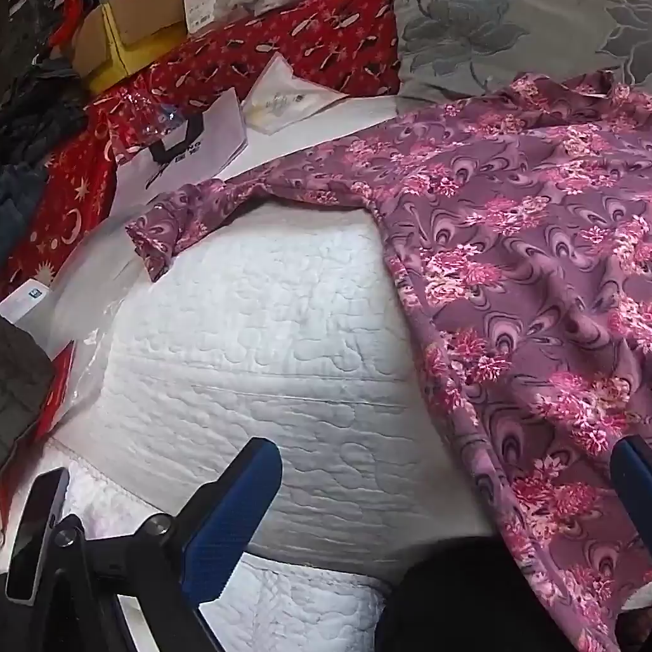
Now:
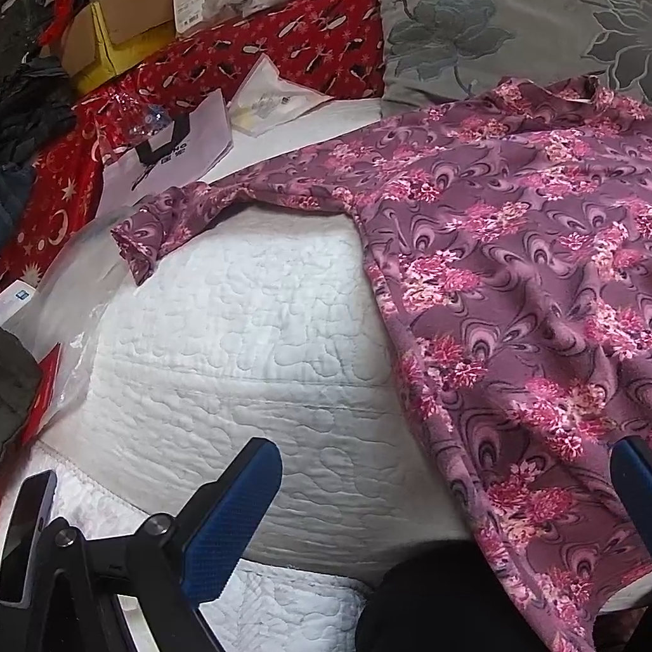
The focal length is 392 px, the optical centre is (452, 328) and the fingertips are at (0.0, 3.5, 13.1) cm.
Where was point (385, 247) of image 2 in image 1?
[406, 241]
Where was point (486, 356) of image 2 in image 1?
[510, 349]
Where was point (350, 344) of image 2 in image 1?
[371, 338]
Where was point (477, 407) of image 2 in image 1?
[501, 401]
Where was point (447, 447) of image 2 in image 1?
[472, 441]
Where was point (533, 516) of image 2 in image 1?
[556, 511]
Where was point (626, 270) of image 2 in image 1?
[647, 264]
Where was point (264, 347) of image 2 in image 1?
[283, 342]
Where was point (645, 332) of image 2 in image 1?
out of view
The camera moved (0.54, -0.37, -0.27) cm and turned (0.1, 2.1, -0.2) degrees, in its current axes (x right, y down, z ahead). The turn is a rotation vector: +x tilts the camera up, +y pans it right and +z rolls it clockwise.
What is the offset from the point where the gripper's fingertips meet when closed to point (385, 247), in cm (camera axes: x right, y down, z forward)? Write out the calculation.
Match in image 1: (406, 241)
Lens distortion: small
With the camera's turn undone = (406, 241) rotated by (-0.1, -2.1, 0.2) degrees = (392, 241)
Shift in x = 392 - 385 = 7 px, too small to triangulate
Depth: about 28.8 cm
Right of the camera: about -5.0 cm
Down from the camera: about -6.1 cm
From the fingertips = (right, down, depth) - fingertips = (-5.0, -6.1, 28.8) - (0.0, 3.5, 13.1) = (-5.0, -9.6, 15.7) cm
Between the fingers? no
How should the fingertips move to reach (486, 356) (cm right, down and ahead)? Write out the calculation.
Match in image 1: (510, 349)
Lens distortion: small
With the camera's turn undone = (510, 349) rotated by (-0.1, -2.1, 0.2) degrees = (495, 350)
Shift in x = 495 - 486 = 9 px, too small to triangulate
Depth: about 23.3 cm
Right of the camera = (x - centre x) * depth / focal length = (486 - 452) * 23.3 / 392 = 2.0 cm
Down from the camera = (y - centre y) * depth / focal length = (356 - 328) * 23.3 / 392 = 1.7 cm
From the fingertips = (right, down, depth) - fingertips = (2.0, 1.7, 23.3) - (0.0, 3.5, 13.1) = (2.0, -1.8, 10.2) cm
Between the fingers? no
